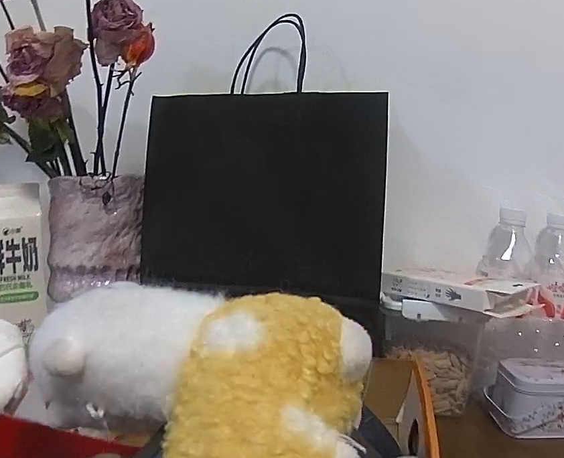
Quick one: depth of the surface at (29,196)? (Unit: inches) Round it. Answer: Approximately 21 inches.
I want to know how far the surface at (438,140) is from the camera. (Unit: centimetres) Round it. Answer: The camera is 58 centimetres from the surface at (438,140).
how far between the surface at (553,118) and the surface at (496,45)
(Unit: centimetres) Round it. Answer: Around 11 centimetres, point to point.
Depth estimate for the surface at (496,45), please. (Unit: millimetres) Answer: 555 millimetres.
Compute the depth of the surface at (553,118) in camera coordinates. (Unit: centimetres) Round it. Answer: It's roughly 55 centimetres from the lens.
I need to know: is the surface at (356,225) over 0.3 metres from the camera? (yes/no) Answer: Yes.
